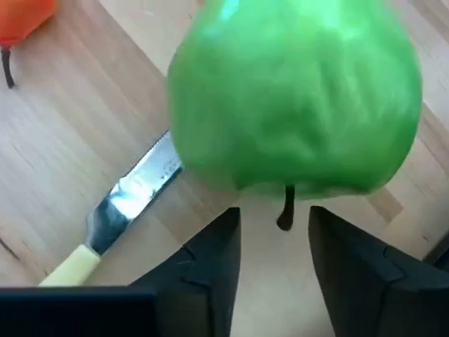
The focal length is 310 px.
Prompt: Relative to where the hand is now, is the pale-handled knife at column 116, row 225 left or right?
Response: It's left for the pale-handled knife at column 116, row 225.

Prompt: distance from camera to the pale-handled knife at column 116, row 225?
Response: I'd estimate 12.8 centimeters.

